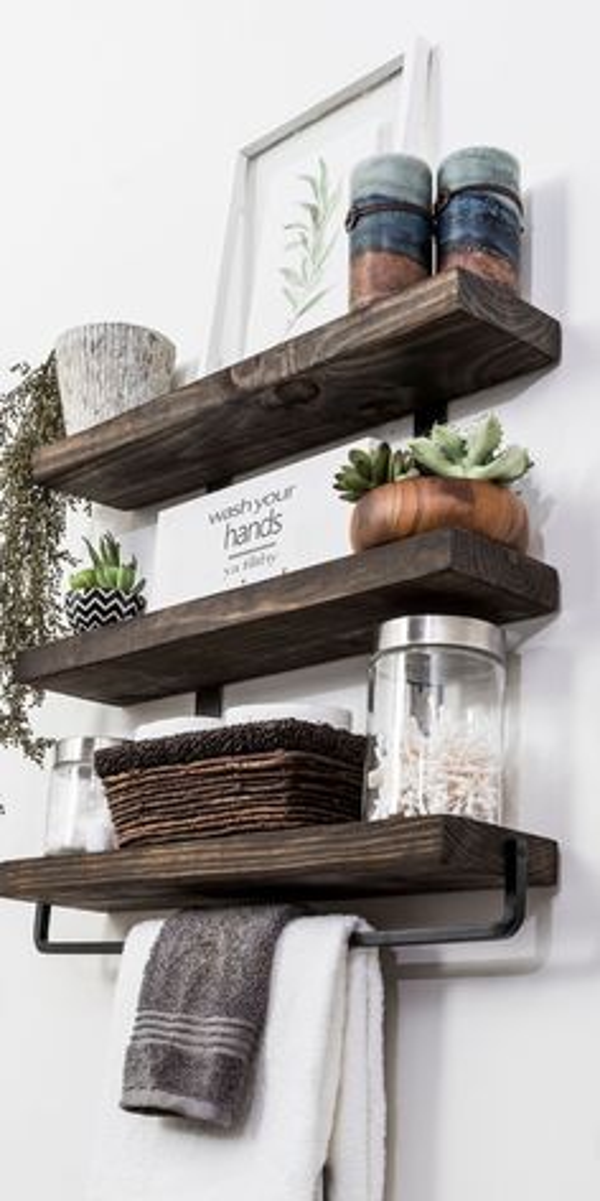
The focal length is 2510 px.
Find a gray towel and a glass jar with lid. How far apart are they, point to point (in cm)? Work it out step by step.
Gray towel: at (202, 1013), depth ≈ 199.4 cm
Glass jar with lid: at (436, 718), depth ≈ 194.0 cm
Difference in the image plane ≈ 29.9 cm
Depth difference = 199.4 - 194.0 = 5.4 cm
Total distance = √(difference in the image plane² + depth difference²) = √(29.9² + 5.4²) = 30.4 cm
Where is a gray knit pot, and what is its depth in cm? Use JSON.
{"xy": [110, 370], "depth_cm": 235.6}
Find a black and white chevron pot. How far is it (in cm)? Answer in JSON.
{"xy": [100, 606], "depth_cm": 230.4}
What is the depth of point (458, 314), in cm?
194.7
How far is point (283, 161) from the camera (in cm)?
235.4
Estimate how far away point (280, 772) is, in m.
1.991
